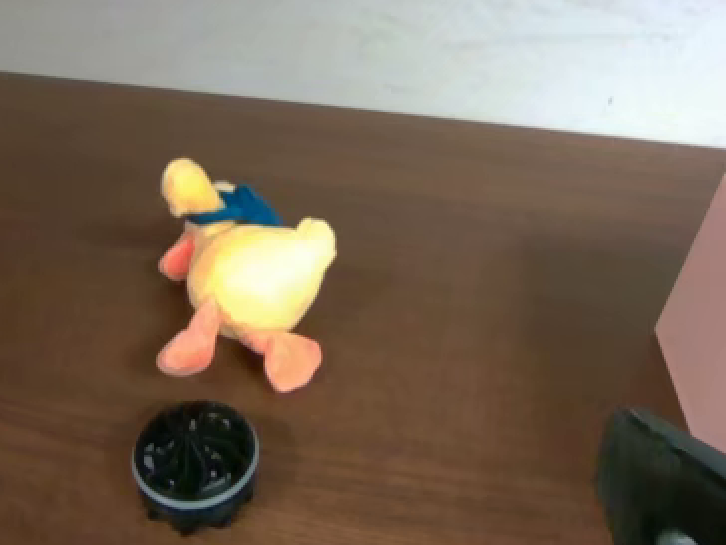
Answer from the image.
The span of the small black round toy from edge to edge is 1.9 inches.
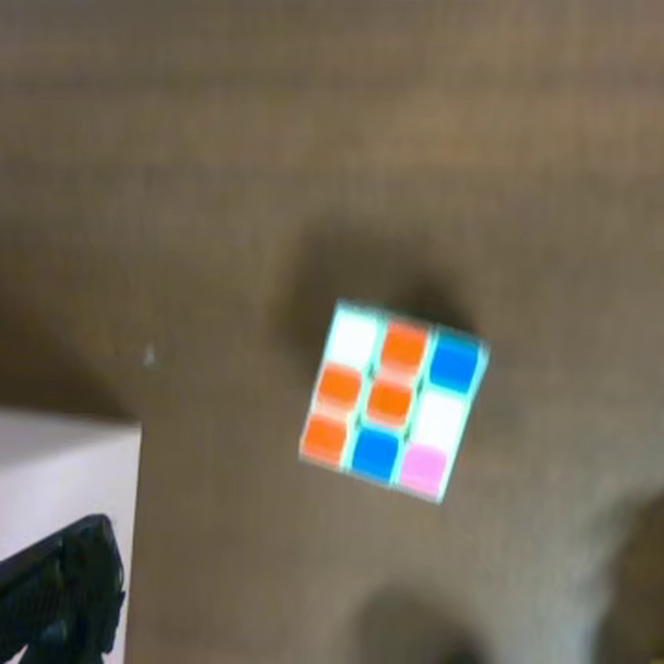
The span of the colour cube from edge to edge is 2.2 inches.
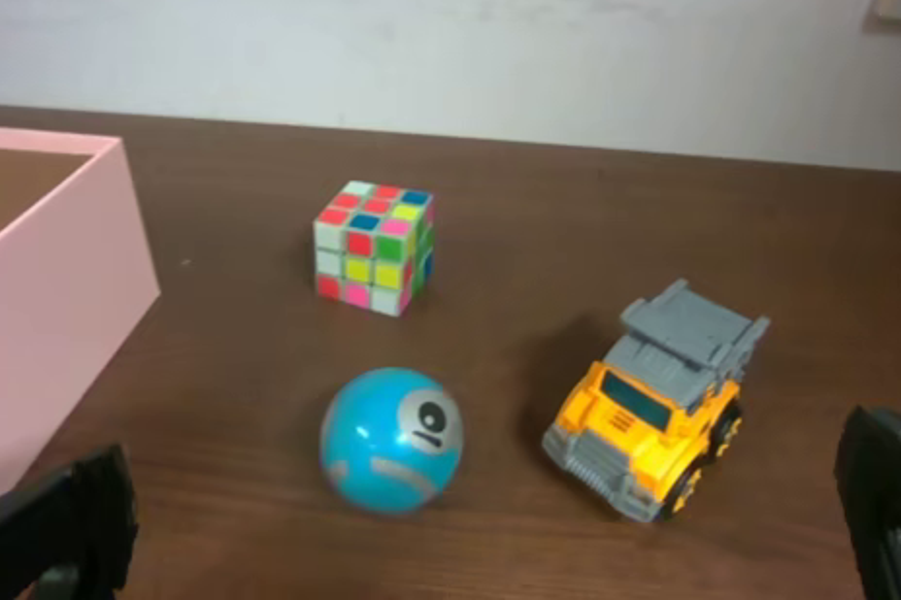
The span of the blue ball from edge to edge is 2.2 inches.
